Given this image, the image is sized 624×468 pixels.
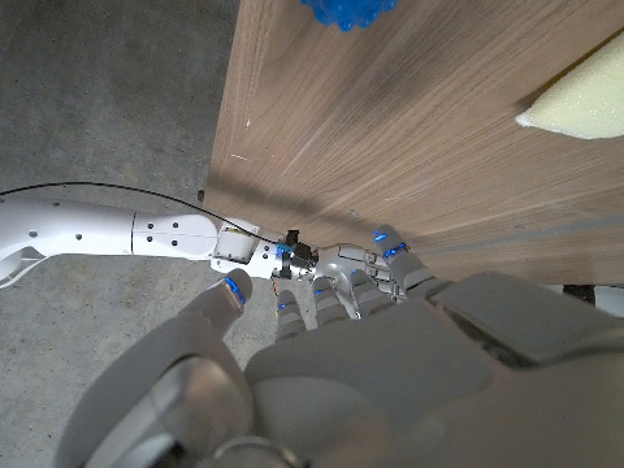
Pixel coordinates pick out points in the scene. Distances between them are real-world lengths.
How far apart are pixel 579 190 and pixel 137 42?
3.539ft

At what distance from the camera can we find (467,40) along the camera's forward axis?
0.703 feet

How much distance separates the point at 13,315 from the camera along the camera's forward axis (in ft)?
2.075

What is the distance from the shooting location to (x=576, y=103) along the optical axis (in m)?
0.226

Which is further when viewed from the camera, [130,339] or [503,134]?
[130,339]

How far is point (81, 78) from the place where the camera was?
764 mm

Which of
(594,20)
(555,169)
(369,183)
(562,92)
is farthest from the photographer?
(369,183)

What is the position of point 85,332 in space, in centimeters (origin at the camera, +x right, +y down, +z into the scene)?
(-61.8, 24.6, 69.5)

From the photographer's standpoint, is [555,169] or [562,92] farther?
[555,169]

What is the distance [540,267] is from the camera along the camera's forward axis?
0.588 metres

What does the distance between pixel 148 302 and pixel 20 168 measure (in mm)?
469

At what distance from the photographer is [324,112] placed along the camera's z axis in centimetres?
29.7

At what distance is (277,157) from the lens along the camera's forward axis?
0.397 meters

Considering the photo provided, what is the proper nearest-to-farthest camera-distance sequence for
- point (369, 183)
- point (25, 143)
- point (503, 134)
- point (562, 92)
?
point (562, 92), point (503, 134), point (369, 183), point (25, 143)

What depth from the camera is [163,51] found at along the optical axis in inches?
34.45

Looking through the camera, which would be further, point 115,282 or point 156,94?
point 156,94

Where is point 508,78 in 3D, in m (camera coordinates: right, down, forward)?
(0.140, -0.102, 0.237)

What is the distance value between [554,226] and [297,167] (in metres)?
0.350

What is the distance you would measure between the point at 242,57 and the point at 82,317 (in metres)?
0.800

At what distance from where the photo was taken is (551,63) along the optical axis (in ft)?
0.726

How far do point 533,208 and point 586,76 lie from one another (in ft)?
0.736

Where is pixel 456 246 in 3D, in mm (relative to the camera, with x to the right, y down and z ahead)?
(262, 23, 576)

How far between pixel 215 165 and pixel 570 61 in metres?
0.395
